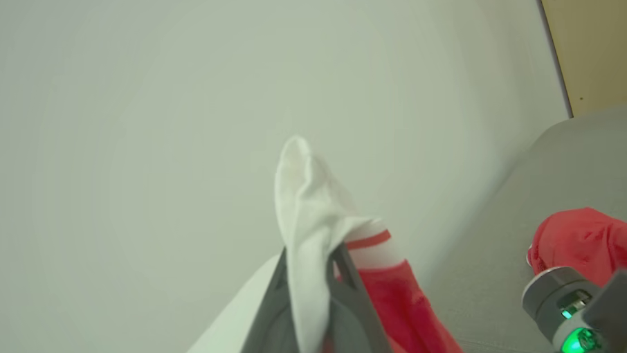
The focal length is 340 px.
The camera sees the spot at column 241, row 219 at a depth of 52.5 cm.
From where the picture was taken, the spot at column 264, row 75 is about 56.5 cm away.
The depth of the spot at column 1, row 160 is 35.4 cm.
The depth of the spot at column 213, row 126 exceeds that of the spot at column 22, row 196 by 14.6 cm.
